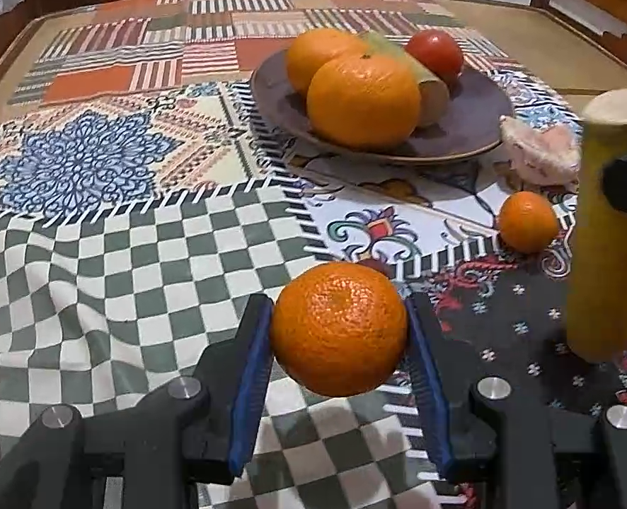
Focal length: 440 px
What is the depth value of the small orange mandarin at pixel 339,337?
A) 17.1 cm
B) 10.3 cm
B)
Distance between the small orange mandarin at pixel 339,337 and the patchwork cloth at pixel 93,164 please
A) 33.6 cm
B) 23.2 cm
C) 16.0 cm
B)
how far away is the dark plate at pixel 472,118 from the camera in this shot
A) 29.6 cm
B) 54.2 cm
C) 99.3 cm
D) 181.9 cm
A)
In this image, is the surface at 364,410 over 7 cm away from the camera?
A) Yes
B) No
A)
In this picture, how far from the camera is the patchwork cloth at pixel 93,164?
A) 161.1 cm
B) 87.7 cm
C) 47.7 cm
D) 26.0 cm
D)
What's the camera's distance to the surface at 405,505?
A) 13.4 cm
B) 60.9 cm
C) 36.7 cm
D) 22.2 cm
A)
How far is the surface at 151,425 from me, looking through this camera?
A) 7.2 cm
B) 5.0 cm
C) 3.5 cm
A)
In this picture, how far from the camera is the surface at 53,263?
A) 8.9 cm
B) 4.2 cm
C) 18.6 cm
C)
